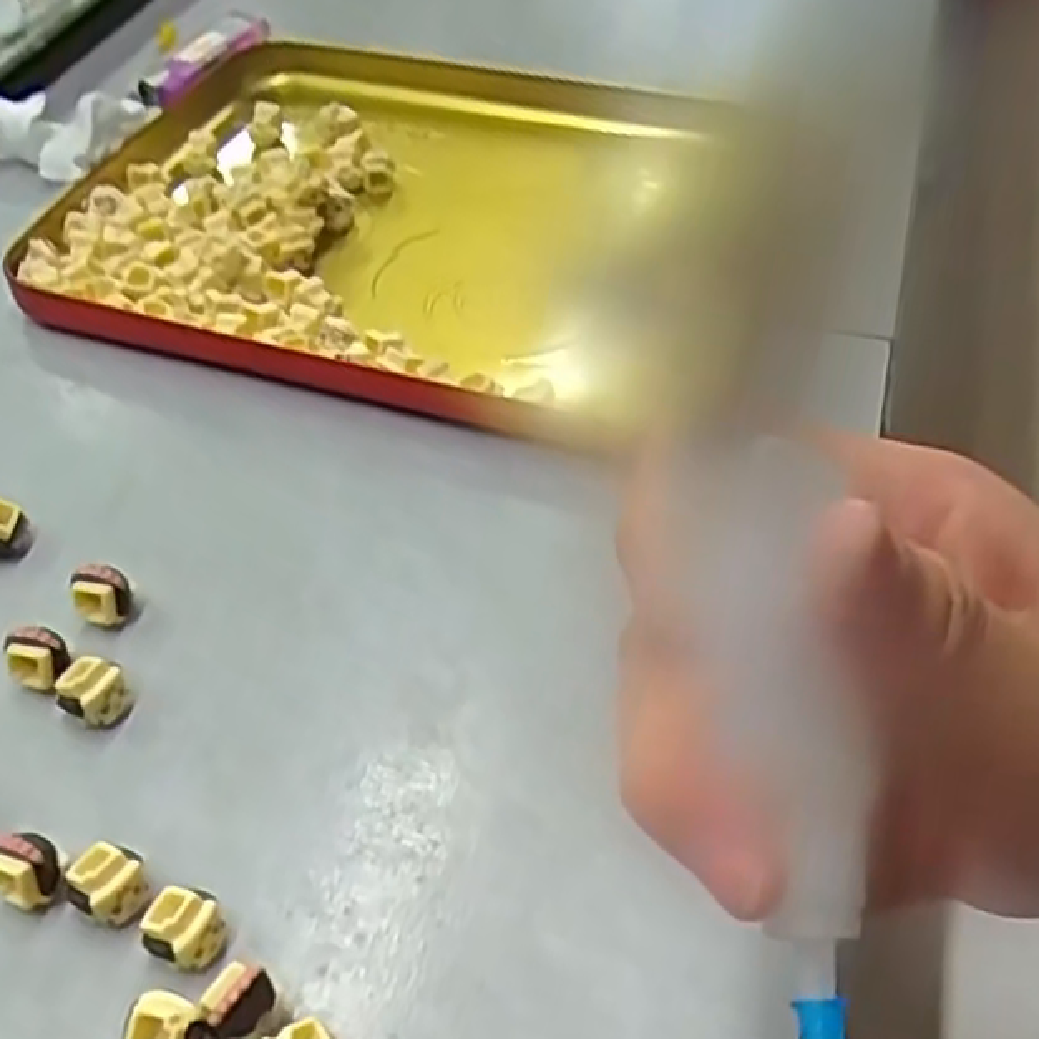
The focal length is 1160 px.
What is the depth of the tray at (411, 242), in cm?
43.3
